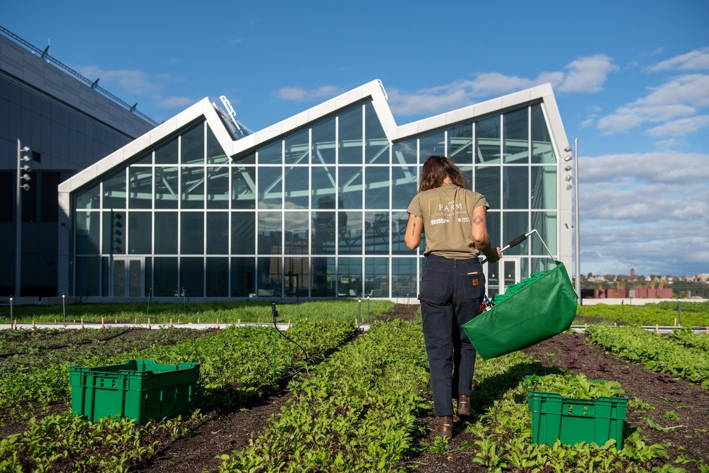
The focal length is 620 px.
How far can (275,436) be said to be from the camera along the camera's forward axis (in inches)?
188

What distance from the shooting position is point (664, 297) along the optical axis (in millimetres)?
38188

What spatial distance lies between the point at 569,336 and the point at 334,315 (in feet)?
22.9

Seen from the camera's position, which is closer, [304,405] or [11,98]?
[304,405]

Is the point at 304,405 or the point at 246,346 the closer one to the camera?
the point at 304,405

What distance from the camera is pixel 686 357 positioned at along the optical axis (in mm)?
8664

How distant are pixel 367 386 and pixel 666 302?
25.1 meters

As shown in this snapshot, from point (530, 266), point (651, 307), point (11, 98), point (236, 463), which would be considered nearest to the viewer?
point (236, 463)

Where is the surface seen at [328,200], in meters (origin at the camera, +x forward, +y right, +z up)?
(28.69, -1.19, 1.67)

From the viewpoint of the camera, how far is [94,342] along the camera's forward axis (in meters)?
12.7

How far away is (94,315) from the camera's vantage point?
19.7 metres

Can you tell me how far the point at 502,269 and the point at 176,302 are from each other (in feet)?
48.9

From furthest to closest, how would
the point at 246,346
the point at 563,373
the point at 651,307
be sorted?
the point at 651,307 > the point at 246,346 > the point at 563,373

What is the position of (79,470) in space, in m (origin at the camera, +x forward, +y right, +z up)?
(4.14, -1.83, -1.56)

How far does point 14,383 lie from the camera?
7.06 meters

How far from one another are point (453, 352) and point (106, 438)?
294cm

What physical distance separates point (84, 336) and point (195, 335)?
254cm

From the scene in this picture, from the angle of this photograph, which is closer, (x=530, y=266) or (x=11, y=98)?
(x=530, y=266)

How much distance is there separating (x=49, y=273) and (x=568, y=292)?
35.4 meters

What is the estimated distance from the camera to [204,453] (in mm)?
4723

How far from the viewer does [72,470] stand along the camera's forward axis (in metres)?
4.14

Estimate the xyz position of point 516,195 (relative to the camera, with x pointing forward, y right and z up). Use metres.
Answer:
(28.00, 7.30, 1.86)

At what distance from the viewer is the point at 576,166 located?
25.6m
